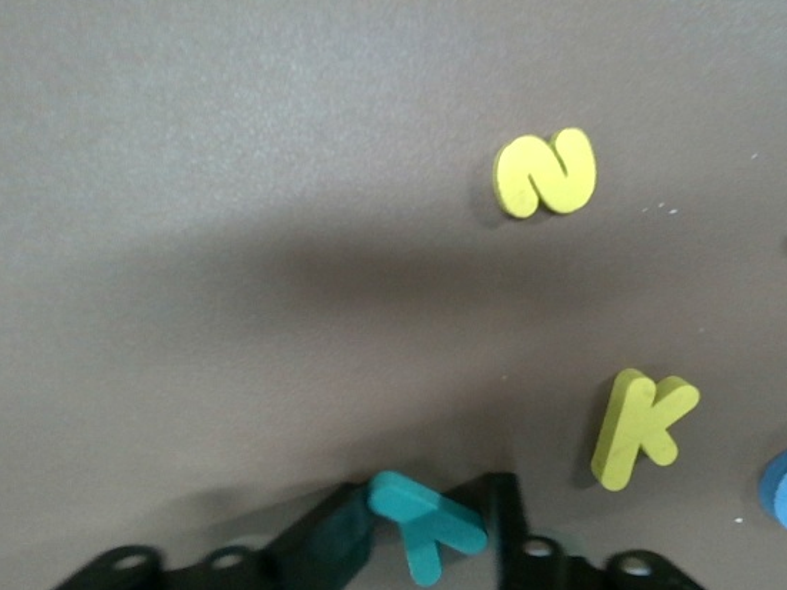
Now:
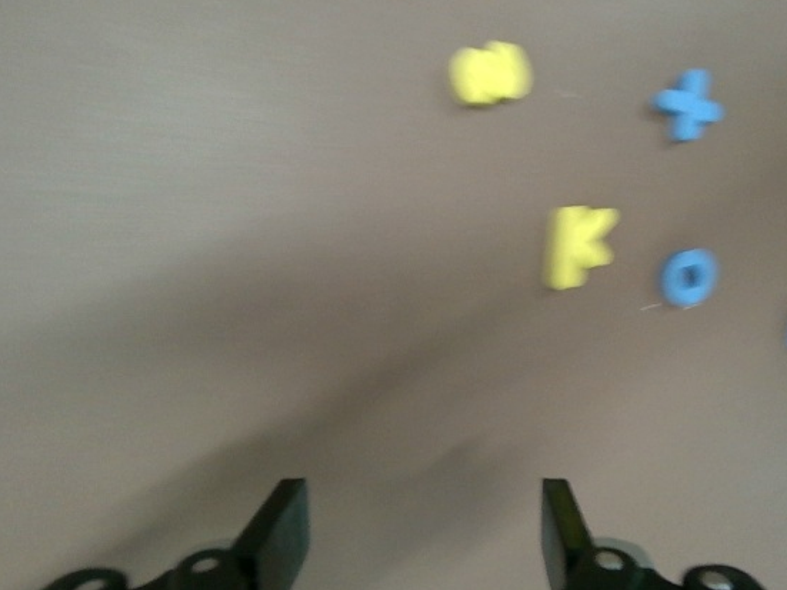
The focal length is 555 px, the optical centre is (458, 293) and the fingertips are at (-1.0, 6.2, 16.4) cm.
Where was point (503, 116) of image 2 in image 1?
[558, 231]
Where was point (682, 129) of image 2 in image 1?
out of view
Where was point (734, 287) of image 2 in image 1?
out of view
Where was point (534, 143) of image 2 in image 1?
[600, 274]
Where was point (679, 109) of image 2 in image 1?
out of view
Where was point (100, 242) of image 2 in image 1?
out of view
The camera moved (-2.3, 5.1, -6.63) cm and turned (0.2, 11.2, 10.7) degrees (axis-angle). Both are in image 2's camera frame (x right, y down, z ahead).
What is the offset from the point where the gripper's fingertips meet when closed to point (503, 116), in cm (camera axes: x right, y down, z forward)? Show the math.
Match in image 1: (558, 231)
Lens distortion: small
Without the rotation = (558, 231) rotated by (-0.2, -11.2, -10.7) degrees = (436, 227)
Parallax in y = 227 − 116 = 111 px
Pixels from centre = 227 − 293 = -66 px
Depth = (focal length × move down − pixels from centre × move ahead) ÷ parallax = (555 × 5.1 − (-66) × (-6.63)) ÷ 111 = (2830.5 − 437.58) ÷ 111 = 2392.92 ÷ 111 = 21.6 cm
Right of the camera = (x − centre x) × depth ÷ focal length = (503 − 458) × 21.6 ÷ 555 = 1.8 cm
Down from the camera = (y − centre y) × depth ÷ focal length = (116 − 293) × 21.6 ÷ 555 = -6.9 cm
From the fingertips = (right, down, depth) − fingertips = (1.8, -6.9, 21.6) − (-1.0, 6.2, 16.4) = (2.8, -13.1, 5.2) cm
Between the fingers? no
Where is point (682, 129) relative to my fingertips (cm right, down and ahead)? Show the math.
Match in image 1: out of view, so can't triangulate
Depth ≈ 23.9 cm
Right of the camera = (x − centre x) × depth ÷ focal length = (682 − 458) × 23.9 ÷ 555 = 9.6 cm
Down from the camera = (y − centre y) × depth ÷ focal length = (129 − 293) × 23.9 ÷ 555 = -7.1 cm
From the fingertips = (right, down, depth) − fingertips = (9.6, -7.1, 23.9) − (-1.0, 6.2, 16.4) = (10.6, -13.3, 7.5) cm
Between the fingers? no
